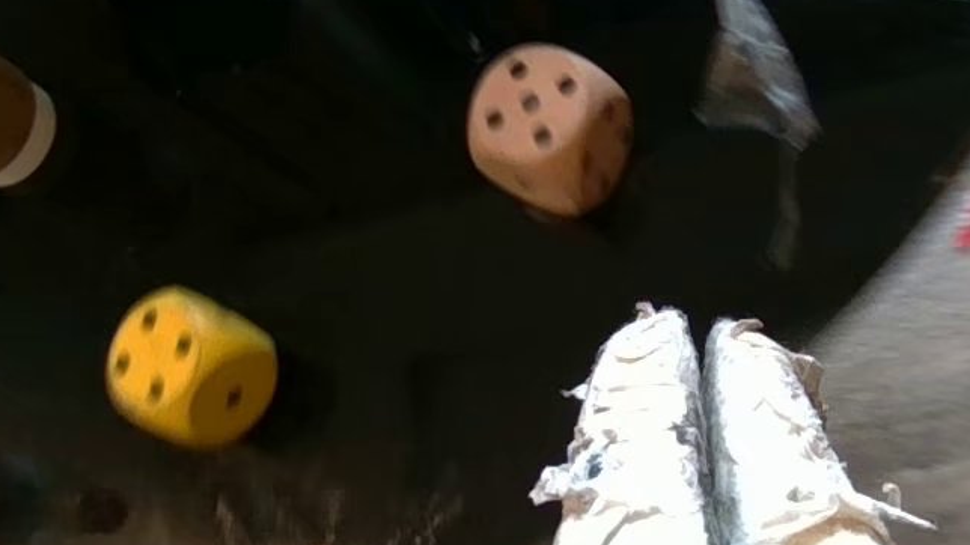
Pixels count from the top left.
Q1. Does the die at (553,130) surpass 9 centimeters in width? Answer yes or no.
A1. no

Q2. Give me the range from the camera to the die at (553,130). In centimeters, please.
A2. 38.5 centimeters

